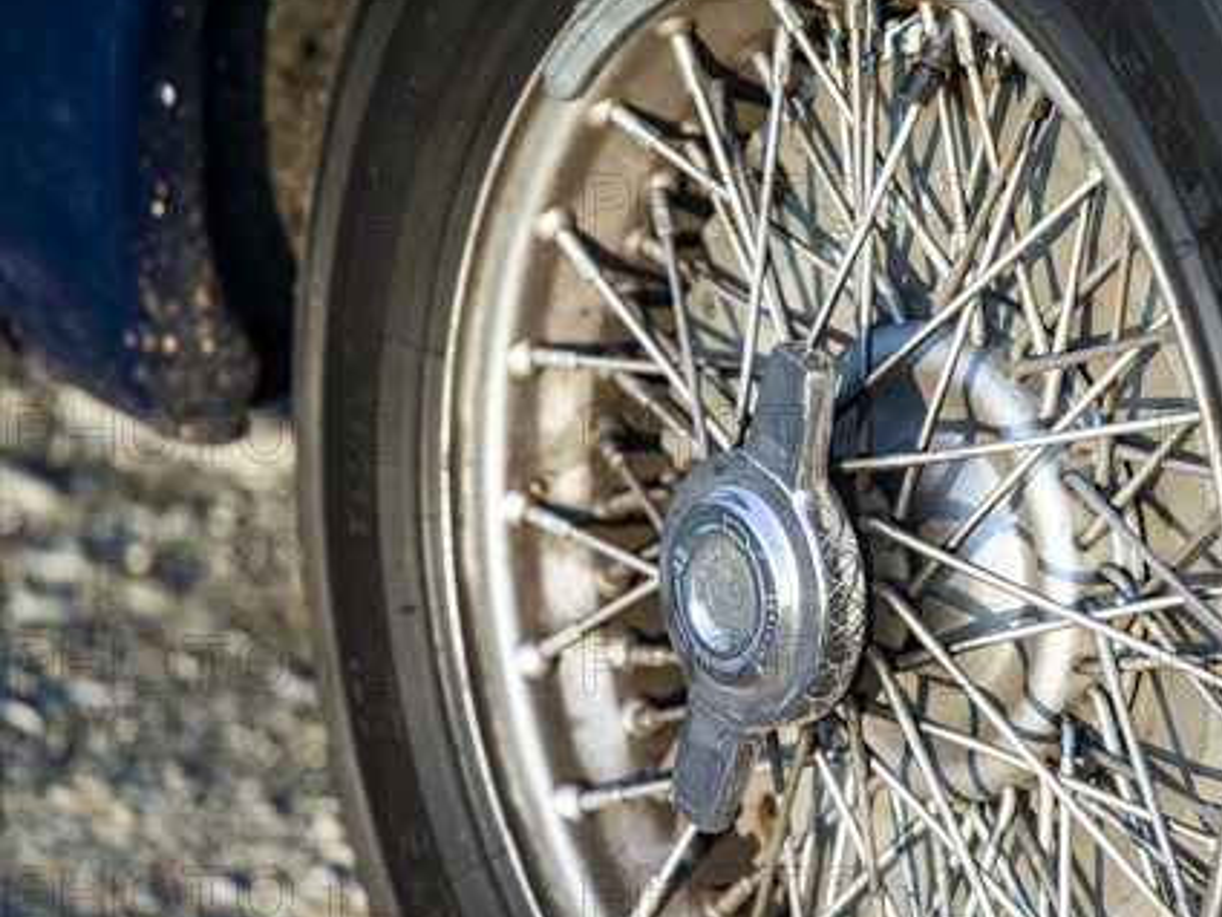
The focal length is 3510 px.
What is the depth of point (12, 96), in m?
1.46
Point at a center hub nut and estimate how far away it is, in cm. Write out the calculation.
Location: (759, 589)
Opposite edges: (713, 831), (799, 353)
Size in pixels = √((799 − 713)² + (831 − 353)²) = 486 px
Physical size ≈ 16.5 cm
Distance = focal length × physical size ÷ size in pixels = 3510 × 16.5 ÷ 486 = 119.2 cm
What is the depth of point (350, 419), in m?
1.39
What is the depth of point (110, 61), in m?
1.42
